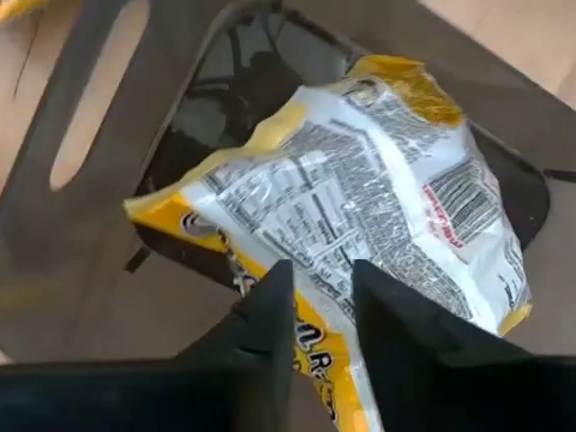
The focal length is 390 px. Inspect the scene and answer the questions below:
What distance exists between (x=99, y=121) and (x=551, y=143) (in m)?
0.205

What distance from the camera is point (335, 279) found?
110mm

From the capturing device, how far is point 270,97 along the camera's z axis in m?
0.168

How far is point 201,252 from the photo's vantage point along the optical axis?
0.600ft

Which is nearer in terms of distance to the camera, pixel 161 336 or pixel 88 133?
pixel 88 133

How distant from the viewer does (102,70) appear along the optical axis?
0.529 ft

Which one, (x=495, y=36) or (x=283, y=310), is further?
(x=495, y=36)

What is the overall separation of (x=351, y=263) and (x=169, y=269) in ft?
0.347

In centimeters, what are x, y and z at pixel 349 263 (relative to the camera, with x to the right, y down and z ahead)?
(1.8, 1.3, 11.1)

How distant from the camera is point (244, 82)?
0.544 feet

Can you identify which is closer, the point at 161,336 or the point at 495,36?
the point at 495,36

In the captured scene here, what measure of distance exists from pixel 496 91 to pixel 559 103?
32 mm

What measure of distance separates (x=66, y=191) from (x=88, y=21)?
0.235ft

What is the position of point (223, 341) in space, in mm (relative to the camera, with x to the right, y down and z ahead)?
(-10, 20, 63)

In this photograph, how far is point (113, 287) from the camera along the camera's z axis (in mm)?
187

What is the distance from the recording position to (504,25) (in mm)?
167

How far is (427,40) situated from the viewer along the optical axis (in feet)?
0.545

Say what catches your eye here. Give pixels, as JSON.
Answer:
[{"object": "yellow Maruchan packet", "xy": [376, 228]}]
